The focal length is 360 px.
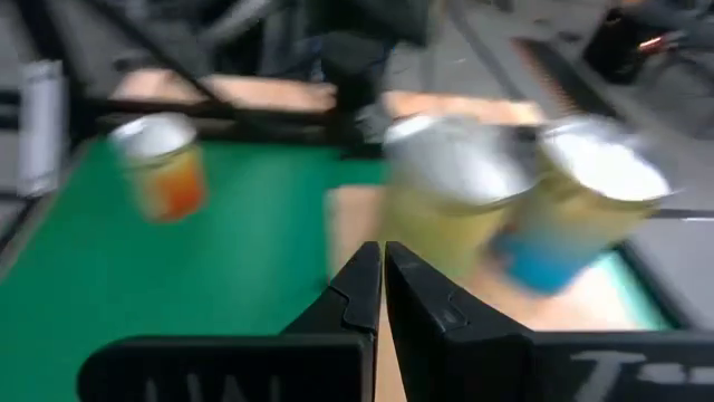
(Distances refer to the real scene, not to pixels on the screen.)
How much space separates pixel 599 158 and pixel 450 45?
122.04 inches

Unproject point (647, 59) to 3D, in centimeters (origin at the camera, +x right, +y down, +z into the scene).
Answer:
(222.6, -105.2, 272.0)

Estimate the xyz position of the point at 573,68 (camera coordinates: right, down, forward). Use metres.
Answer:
(1.811, -1.070, 2.962)

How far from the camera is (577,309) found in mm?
235

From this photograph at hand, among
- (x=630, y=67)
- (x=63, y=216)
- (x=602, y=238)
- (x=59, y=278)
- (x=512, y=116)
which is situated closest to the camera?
(x=602, y=238)

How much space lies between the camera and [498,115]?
67.3 centimetres

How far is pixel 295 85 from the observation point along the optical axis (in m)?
0.642

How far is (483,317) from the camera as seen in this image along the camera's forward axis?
6.3 centimetres

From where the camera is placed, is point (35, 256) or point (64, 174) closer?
point (35, 256)

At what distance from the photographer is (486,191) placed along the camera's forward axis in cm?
16.0

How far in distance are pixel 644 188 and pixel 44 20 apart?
0.554 meters

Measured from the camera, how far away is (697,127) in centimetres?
245.9

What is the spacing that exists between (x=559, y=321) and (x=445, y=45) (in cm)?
307.0

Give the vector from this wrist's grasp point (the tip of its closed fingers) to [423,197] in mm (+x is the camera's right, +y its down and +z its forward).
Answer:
(21, -19, 56)

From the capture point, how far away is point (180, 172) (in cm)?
38.1

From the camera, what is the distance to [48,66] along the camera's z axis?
1.351ft

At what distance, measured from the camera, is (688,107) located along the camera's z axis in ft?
8.632

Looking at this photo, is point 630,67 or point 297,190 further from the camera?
point 630,67

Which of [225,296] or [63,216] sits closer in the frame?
[225,296]

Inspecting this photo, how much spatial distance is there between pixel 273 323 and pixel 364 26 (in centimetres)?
27.2

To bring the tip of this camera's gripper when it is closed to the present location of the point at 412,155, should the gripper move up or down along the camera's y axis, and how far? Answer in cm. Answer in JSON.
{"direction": "up", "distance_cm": 3.8}

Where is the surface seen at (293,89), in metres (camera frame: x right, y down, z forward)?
(-0.106, -0.189, 0.632)

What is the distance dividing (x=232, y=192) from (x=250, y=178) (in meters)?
0.033

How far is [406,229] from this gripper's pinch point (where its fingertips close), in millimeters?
80

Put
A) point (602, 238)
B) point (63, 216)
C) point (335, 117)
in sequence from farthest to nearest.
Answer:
1. point (335, 117)
2. point (63, 216)
3. point (602, 238)

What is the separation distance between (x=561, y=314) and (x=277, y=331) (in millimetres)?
239

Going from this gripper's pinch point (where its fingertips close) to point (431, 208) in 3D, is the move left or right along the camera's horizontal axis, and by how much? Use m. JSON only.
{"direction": "right", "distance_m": 0.024}
